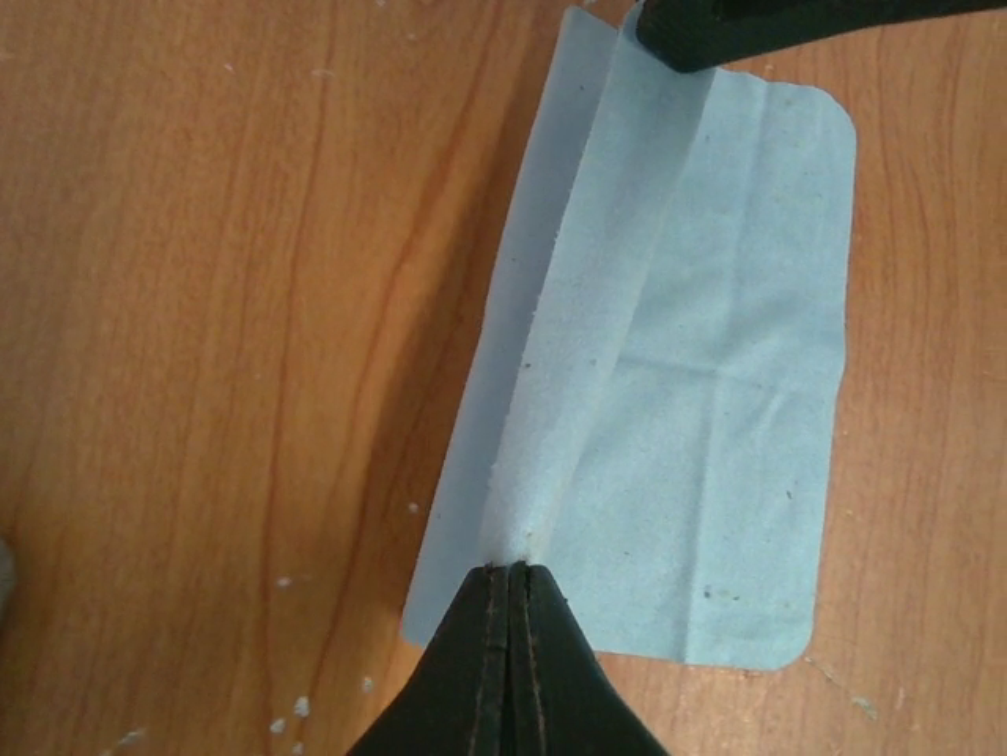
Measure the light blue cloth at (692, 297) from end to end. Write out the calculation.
Actual span ~ 13.5 cm
Endpoints: (601, 648), (750, 75)
Span in pixels = sqrt((750 - 601)**2 + (648 - 75)**2) = 592 px
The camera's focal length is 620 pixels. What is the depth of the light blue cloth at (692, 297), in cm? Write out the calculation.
Distance = focal length * actual span / span in pixels = 620 * 13.5 / 592 = 14.1 cm
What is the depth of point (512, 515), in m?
0.117
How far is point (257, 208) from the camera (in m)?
0.127
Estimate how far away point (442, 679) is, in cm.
6.1
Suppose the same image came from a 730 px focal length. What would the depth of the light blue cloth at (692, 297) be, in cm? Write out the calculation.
Distance = focal length * actual span / span in pixels = 730 * 13.5 / 592 = 16.6 cm
